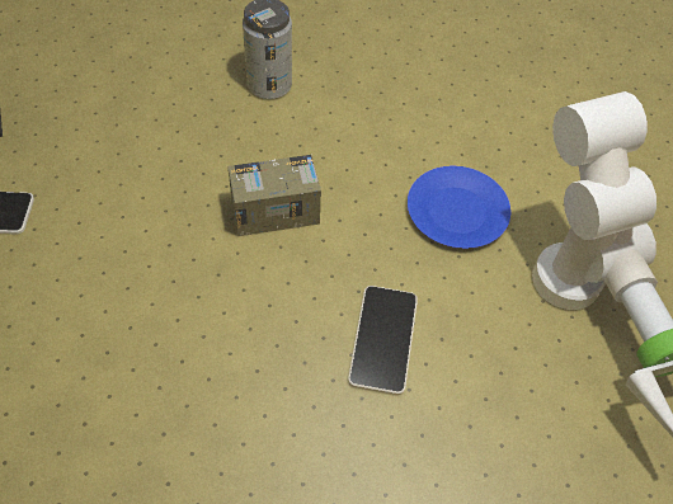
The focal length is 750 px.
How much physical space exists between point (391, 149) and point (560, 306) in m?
0.37

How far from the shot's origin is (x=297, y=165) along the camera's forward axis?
108.4 cm

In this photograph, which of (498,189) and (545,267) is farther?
(498,189)

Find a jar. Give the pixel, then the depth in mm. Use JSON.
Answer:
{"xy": [268, 47], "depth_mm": 1173}

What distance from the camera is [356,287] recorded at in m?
1.07

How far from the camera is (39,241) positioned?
3.568 feet

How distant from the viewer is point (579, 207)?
0.93 metres

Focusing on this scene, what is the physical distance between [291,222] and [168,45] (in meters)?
0.46

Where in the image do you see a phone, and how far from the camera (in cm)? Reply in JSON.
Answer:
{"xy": [384, 340], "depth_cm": 101.1}

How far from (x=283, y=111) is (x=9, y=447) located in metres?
0.66

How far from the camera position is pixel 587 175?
3.003 feet

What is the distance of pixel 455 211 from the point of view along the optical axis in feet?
3.76

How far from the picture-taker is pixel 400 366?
991mm

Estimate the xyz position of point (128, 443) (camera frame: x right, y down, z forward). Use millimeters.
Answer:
(-257, 237, 924)

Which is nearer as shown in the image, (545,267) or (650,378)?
(650,378)

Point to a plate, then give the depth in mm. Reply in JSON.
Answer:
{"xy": [459, 206], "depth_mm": 1152}

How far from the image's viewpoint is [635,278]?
0.95 meters

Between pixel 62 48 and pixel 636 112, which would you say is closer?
pixel 636 112

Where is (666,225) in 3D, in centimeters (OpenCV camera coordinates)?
(50.5, -4.1, 115.3)

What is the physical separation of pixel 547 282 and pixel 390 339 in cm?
23.6
